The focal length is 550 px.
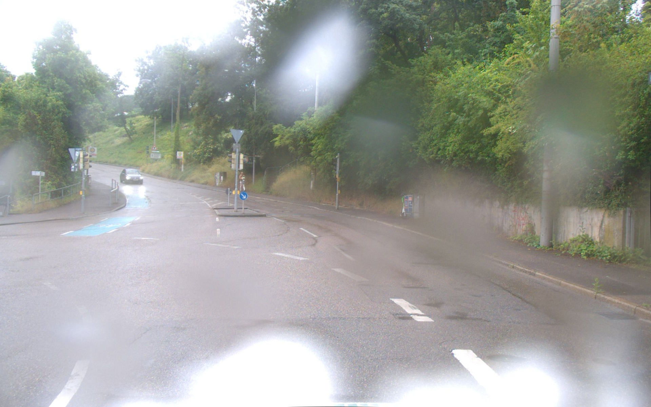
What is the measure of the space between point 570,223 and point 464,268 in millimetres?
4505

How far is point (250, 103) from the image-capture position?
196ft

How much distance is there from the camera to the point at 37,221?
25.2 m

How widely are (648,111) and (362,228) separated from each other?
12.4 meters

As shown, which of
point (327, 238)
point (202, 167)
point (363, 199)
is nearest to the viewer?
point (327, 238)

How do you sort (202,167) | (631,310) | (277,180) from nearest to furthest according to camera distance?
(631,310) < (277,180) < (202,167)

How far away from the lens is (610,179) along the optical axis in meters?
12.7

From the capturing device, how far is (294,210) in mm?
33575

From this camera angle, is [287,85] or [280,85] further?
[280,85]

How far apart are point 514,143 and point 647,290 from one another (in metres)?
8.22

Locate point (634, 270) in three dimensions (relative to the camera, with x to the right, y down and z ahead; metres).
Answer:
(6.15, 1.35, 11.10)

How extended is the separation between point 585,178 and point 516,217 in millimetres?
4308

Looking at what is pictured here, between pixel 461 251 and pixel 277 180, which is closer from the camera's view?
pixel 461 251

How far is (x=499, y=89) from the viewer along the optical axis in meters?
18.9

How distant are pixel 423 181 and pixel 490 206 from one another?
22.1 ft

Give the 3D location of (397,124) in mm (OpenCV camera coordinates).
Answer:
(3266, -3482, 26601)

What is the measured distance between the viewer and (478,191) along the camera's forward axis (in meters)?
21.1

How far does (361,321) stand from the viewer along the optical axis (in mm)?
6863

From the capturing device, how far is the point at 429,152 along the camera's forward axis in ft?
73.1

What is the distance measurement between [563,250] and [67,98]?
3241 cm

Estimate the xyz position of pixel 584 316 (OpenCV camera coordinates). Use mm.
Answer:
(3513, 1538, 7595)

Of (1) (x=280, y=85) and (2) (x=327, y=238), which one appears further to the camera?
(1) (x=280, y=85)

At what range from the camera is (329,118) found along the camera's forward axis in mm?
34758
